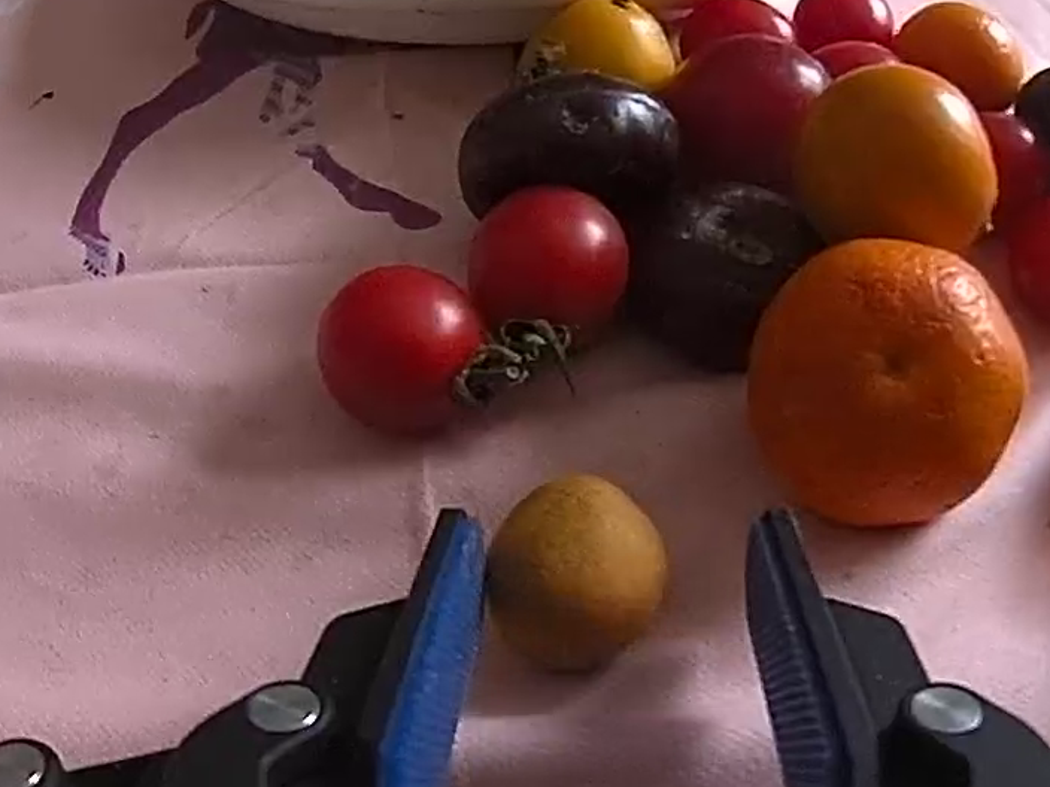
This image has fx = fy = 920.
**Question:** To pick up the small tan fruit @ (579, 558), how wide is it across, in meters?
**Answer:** About 0.026 meters across.

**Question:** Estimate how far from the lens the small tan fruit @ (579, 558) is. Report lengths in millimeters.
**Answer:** That's 121 millimeters.

